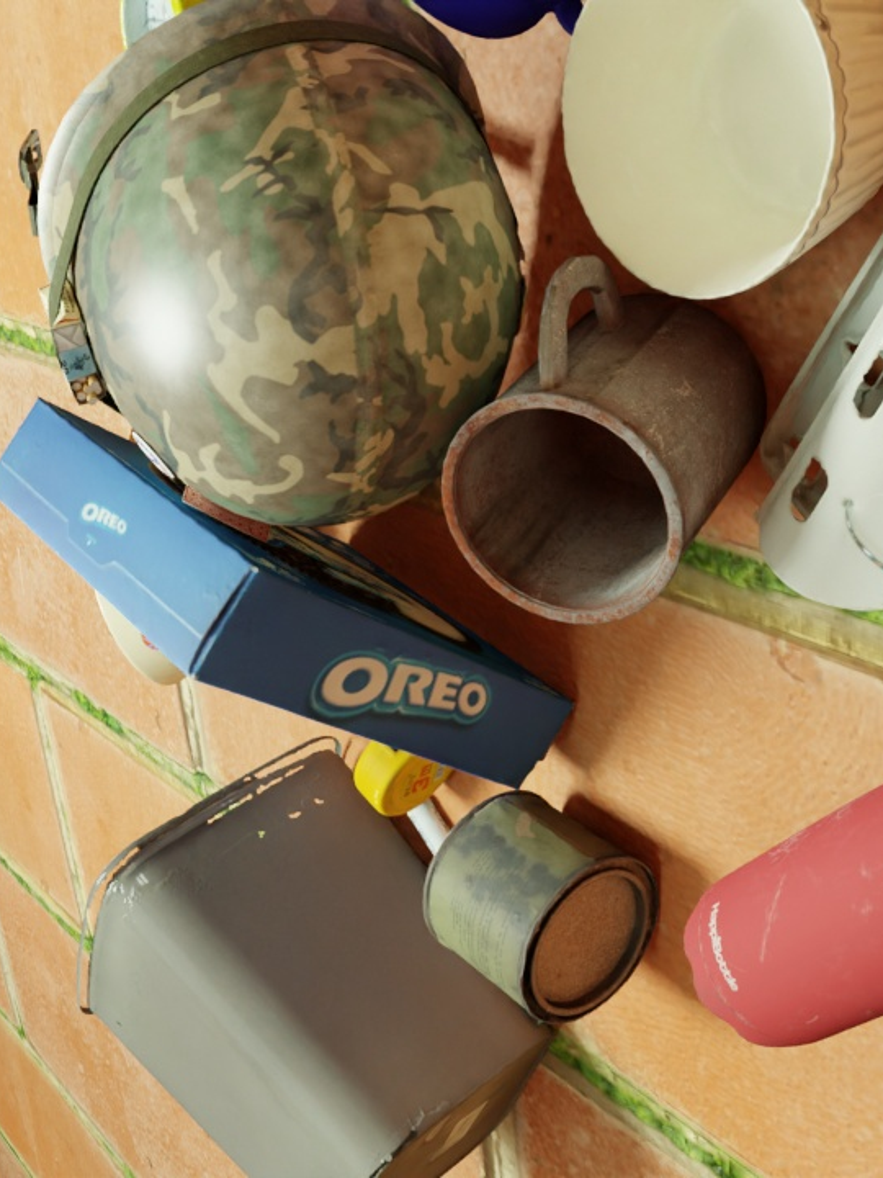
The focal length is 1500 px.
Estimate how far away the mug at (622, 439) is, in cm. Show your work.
Edge pixels: (694, 303), (513, 604)
Actual span across the line of sight ≈ 12.9 cm
Apparent span = √((694 - 513)² + (604 - 303)²) = 351 px
Distance from the camera = focal length × actual span / apparent span = 1500 × 12.9 / 351 = 55.1 cm
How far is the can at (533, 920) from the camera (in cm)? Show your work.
Edge pixels: (409, 812), (637, 964)
Actual span across the line of sight ≈ 13.4 cm
Apparent span = √((637 - 409)² + (964 - 812)²) = 274 px
Distance from the camera = focal length × actual span / apparent span = 1500 × 13.4 / 274 = 73.4 cm
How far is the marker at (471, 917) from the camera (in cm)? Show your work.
Edge pixels: (411, 809), (527, 1011)
Actual span across the line of sight ≈ 13.2 cm
Apparent span = √((527 - 411)² + (1011 - 809)²) = 233 px
Distance from the camera = focal length × actual span / apparent span = 1500 × 13.2 / 233 = 85.0 cm
